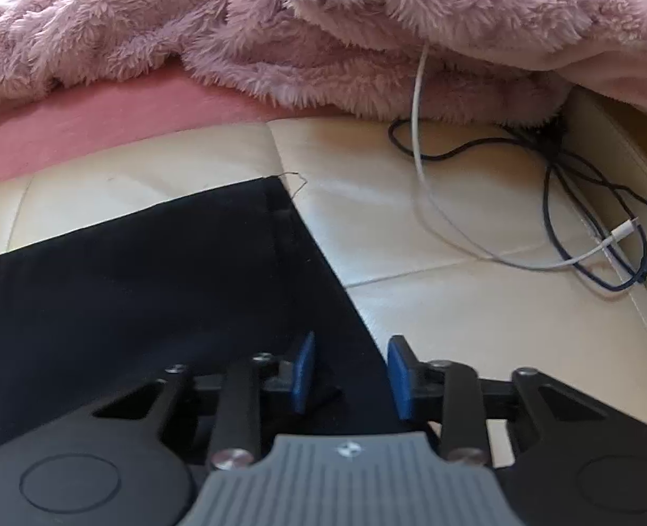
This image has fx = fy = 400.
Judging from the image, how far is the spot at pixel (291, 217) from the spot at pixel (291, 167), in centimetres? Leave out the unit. 7.8
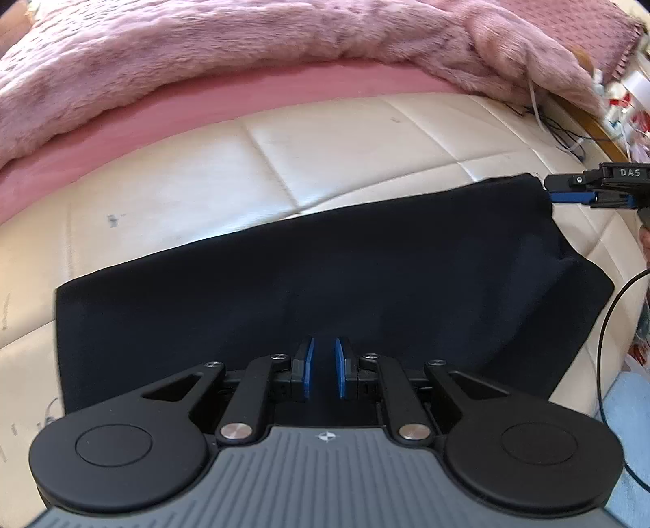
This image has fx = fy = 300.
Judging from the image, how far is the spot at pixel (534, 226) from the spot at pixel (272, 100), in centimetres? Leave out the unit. 33.5
